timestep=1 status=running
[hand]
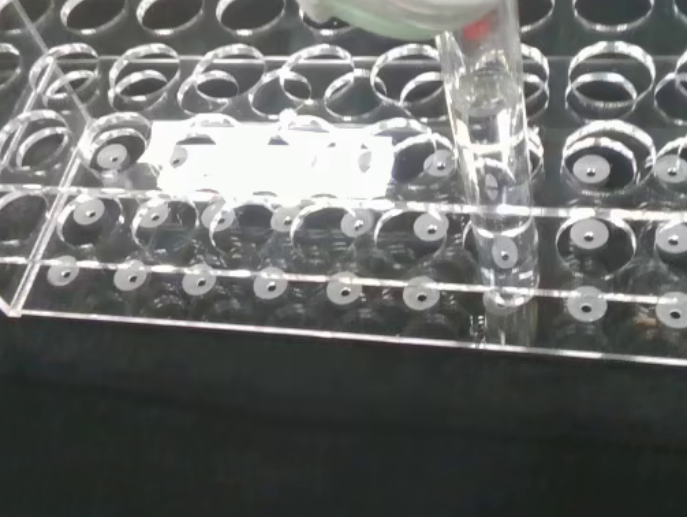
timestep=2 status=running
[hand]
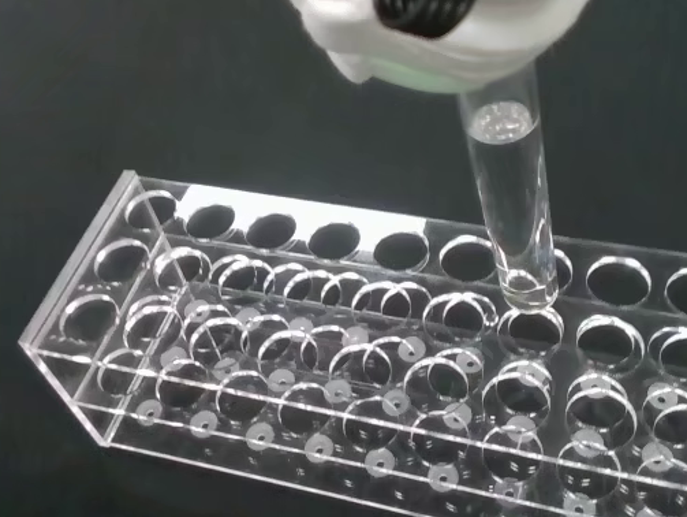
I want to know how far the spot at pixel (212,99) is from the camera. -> The camera is separated from the spot at pixel (212,99) by 44.3cm.
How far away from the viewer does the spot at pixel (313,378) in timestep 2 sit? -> The spot at pixel (313,378) in timestep 2 sits 29.0cm from the camera.
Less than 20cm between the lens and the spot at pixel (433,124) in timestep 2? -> No.
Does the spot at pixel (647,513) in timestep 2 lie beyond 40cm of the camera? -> No.
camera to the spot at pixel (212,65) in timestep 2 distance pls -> The camera is separated from the spot at pixel (212,65) in timestep 2 by 46.0cm.
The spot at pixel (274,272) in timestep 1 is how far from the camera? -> The estimated depth of the spot at pixel (274,272) in timestep 1 from the camera is 24.9cm.
